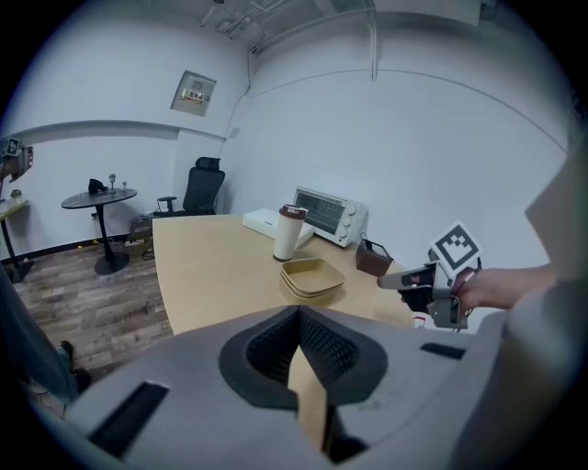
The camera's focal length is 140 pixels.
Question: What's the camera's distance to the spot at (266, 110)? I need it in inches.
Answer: about 50.6 inches

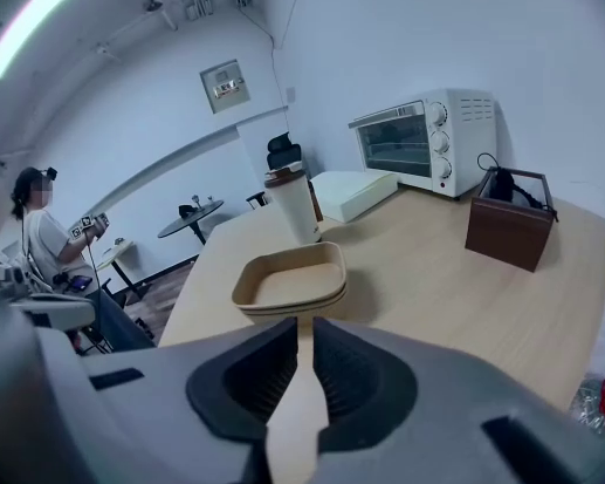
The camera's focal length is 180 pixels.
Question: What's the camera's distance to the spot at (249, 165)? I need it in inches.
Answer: about 82.8 inches

